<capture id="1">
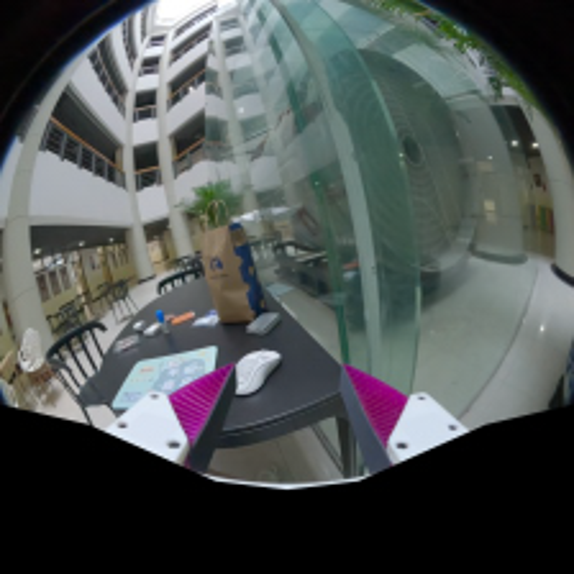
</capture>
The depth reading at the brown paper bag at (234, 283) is 25.0 inches.
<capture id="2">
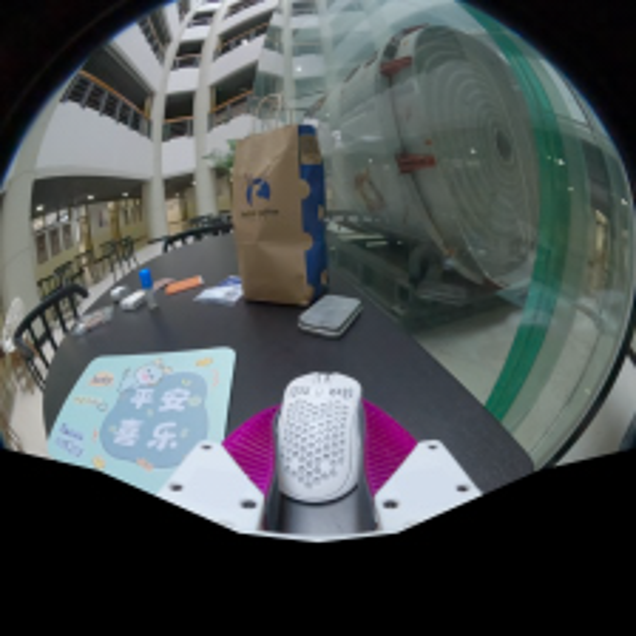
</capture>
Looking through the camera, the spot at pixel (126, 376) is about 9.7 inches away.
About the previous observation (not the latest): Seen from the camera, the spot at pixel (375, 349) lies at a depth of 13.2 inches.
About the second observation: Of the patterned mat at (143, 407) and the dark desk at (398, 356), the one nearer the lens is the patterned mat.
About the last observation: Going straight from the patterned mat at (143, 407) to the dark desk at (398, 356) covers 11.7 inches.
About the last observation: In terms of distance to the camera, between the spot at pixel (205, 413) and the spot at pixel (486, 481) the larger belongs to the spot at pixel (205, 413).
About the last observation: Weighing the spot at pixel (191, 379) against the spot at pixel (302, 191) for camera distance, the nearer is the spot at pixel (191, 379).
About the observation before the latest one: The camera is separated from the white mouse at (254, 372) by 15.1 inches.
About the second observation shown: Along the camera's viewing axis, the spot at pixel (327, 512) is 4.9 inches out.
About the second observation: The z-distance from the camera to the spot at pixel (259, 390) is 9.5 inches.
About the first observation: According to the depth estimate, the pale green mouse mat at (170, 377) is 17.0 inches from the camera.
